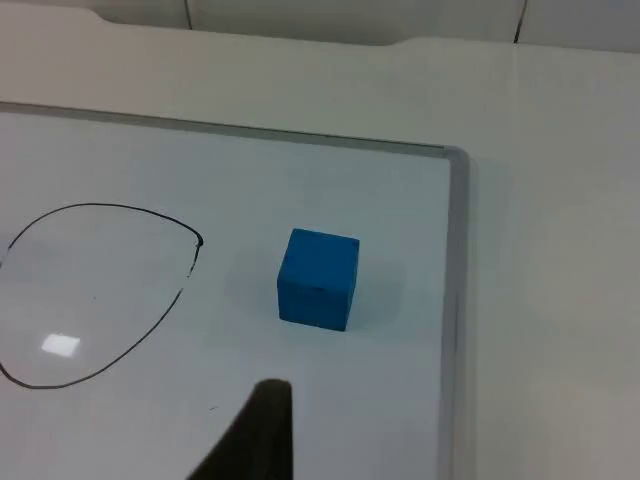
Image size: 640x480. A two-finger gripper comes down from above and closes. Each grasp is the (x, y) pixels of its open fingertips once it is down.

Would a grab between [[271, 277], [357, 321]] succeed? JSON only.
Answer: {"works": true}

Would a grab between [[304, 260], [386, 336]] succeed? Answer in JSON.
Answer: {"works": false, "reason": "finger_hits_object"}

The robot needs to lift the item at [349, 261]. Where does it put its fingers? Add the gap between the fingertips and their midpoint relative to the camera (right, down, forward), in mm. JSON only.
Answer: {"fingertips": [[271, 276], [368, 293]], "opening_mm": 73, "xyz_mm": [1, 20, 449]}

